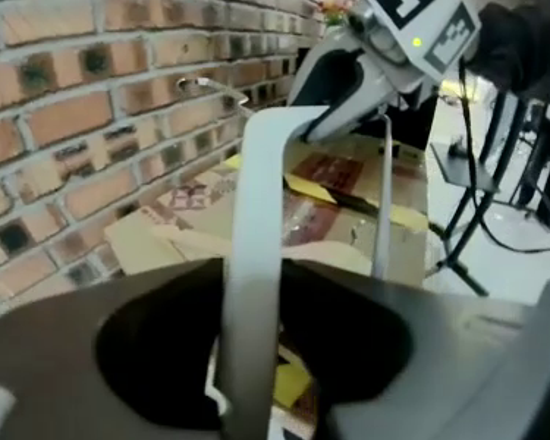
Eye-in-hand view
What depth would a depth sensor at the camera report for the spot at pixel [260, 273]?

~4.0 in.

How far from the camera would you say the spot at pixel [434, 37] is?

~4.1 in.

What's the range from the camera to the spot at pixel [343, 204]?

~14.1 in.

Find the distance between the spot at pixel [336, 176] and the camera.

~16.5 in.

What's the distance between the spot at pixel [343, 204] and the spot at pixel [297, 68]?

~18.9 in.

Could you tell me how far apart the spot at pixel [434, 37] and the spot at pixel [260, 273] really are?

~7.4 in.

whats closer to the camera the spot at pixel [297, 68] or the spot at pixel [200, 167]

The spot at pixel [200, 167].

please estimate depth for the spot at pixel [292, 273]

~3.9 in.

